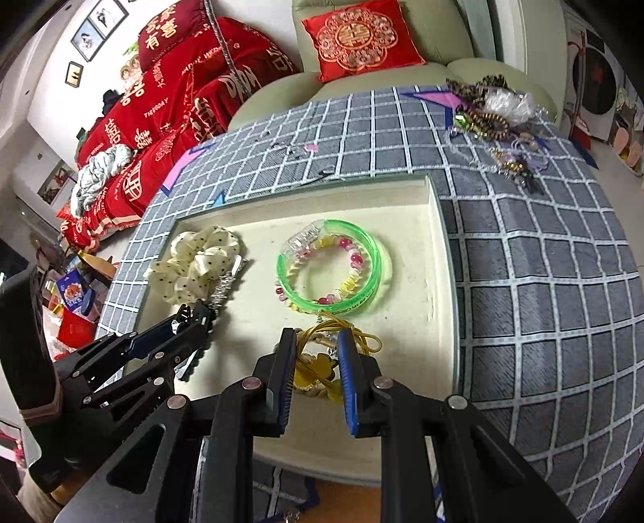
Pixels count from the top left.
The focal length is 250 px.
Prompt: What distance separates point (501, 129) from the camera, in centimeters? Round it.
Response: The camera is 20 cm from point (501, 129).

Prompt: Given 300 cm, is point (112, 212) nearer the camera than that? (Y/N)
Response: Y

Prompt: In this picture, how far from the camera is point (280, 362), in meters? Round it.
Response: Estimated at 0.09 m.

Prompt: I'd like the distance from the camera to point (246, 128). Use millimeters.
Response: It's roughly 431 mm from the lens.

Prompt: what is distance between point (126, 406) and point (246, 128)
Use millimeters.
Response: 508 mm or so.

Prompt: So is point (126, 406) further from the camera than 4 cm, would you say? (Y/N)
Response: Y

